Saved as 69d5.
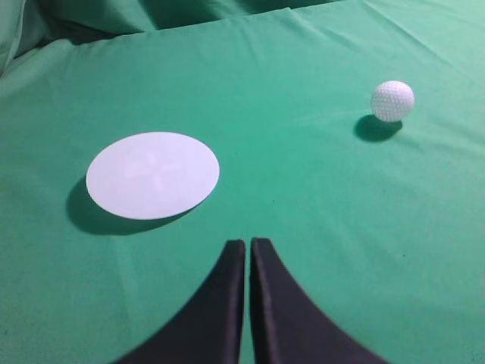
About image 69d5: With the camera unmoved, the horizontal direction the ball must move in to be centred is left.
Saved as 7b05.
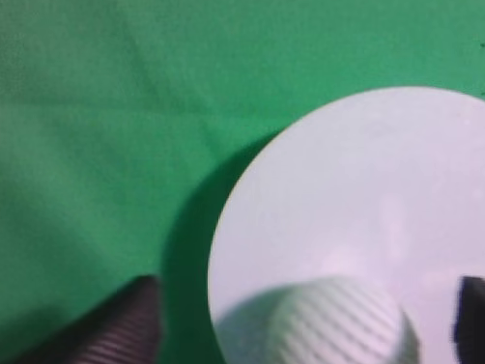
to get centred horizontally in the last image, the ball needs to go left.
